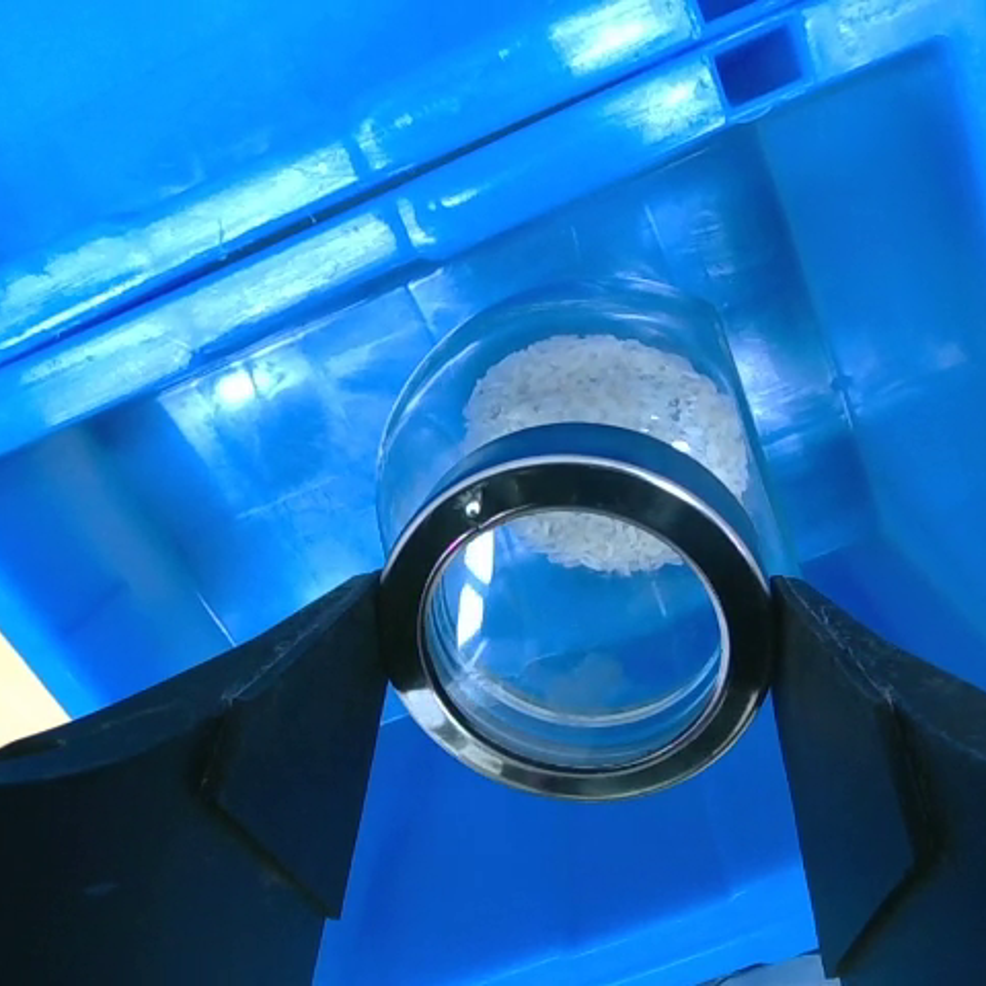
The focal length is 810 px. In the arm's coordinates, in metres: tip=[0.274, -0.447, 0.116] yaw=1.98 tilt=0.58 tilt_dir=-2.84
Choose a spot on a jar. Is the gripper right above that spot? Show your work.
Jar: pixel (580, 533)
Where the gripper would land: (580, 592)
Offset right in the picture ≈ -0.001 m
Offset up in the picture ≈ 0.013 m
Picture right, in the arm's axes = (cos(yaw), sin(yaw)) = (cos(1.98), sin(1.98)) = (-0.398, 0.917)
Picture up, in the arm's axes = (-sin(yaw), cos(yaw)) = (-0.917, -0.398)
Move = offset right × picture right + offset up × picture up = -0.001 × (-0.398, 0.917) + 0.013 × (-0.917, -0.398) = (-0.012, -0.006) m
New position = tip + move = (0.274, -0.447) + (-0.012, -0.006) = (0.262, -0.453) m
Length of the move = √((-0.012)² + (-0.006)²) = 0.013 m
Lined up (within 0.02 m)? 0.013 < 0.02, so yes
